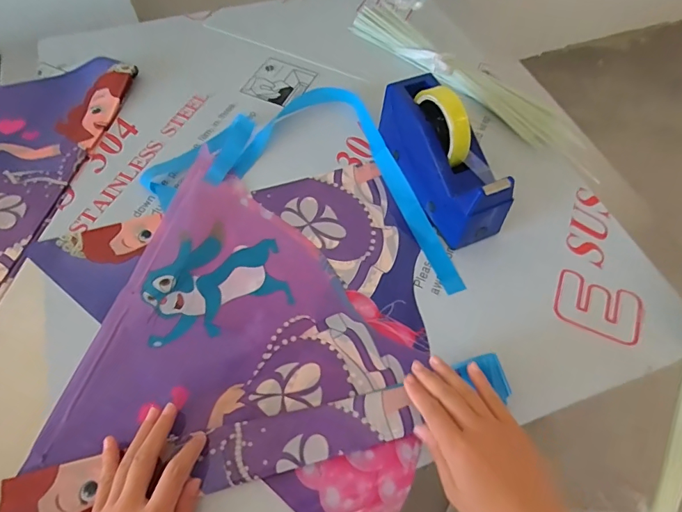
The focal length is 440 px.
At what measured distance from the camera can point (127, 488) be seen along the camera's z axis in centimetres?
35.7

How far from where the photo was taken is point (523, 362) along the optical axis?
0.47m

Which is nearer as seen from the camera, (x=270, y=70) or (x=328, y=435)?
(x=328, y=435)

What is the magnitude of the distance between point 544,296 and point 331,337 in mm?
247

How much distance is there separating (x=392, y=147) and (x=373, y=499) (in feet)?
1.34

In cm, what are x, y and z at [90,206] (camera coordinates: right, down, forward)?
(-30.7, -6.1, 54.0)

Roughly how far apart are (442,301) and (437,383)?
11.7 centimetres

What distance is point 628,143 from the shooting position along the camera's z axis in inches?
51.02

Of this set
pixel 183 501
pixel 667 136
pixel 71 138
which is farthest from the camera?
pixel 667 136

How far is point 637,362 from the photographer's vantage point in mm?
469

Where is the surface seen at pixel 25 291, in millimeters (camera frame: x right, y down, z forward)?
(-347, 39, 484)

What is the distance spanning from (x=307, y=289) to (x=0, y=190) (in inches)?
16.18

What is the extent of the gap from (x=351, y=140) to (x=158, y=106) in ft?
0.92

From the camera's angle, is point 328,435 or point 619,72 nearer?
point 328,435

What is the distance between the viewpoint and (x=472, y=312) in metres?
0.49

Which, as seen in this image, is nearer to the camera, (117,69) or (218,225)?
(218,225)

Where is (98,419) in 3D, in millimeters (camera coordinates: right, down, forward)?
(-228, 154, 414)

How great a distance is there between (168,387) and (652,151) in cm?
141.7

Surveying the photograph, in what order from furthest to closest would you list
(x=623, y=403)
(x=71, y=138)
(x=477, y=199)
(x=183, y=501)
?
(x=623, y=403) > (x=71, y=138) > (x=477, y=199) > (x=183, y=501)

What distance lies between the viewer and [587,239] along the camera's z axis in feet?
1.79

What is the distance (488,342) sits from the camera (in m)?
0.47

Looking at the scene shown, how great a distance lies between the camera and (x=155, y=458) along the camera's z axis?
374 millimetres

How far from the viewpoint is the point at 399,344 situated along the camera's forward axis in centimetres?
46.4
